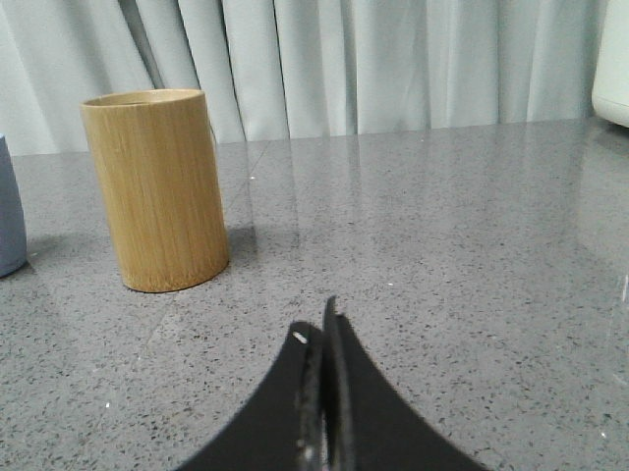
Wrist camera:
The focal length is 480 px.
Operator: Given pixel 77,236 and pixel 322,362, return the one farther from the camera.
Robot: pixel 77,236
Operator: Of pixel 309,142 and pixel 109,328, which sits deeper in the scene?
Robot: pixel 309,142
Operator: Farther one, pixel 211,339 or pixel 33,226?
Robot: pixel 33,226
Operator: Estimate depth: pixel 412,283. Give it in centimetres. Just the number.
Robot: 32.8
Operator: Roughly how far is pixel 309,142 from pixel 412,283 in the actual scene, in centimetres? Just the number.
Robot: 44.4
